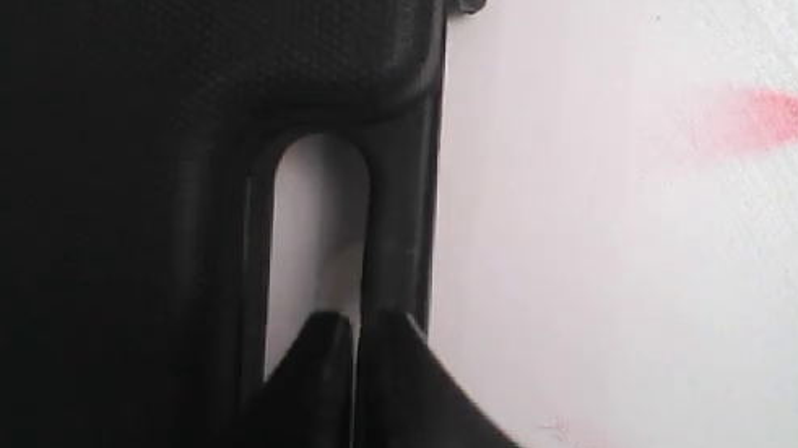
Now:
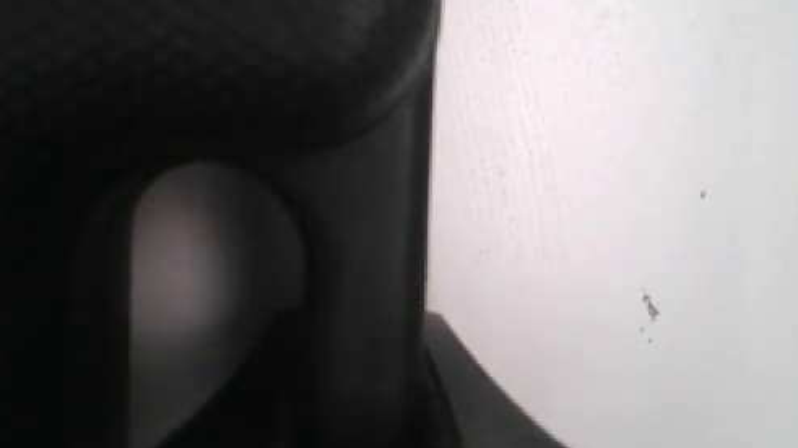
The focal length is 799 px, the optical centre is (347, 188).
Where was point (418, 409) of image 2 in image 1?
on the gripper
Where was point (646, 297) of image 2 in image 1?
out of view
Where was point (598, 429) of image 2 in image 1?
out of view
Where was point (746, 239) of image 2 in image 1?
out of view
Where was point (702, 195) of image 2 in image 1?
out of view
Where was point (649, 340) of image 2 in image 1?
out of view
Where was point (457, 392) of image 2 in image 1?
on the gripper
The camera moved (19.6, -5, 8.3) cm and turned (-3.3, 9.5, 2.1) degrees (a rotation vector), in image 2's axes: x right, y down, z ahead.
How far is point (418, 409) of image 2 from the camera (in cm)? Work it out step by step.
Same point in image 1: it moves with the camera, so can't triangulate
Estimated depth ~ 8.7 cm
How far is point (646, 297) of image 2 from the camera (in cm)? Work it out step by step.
Same point in image 1: out of view, so can't triangulate
Estimated depth ~ 13.2 cm
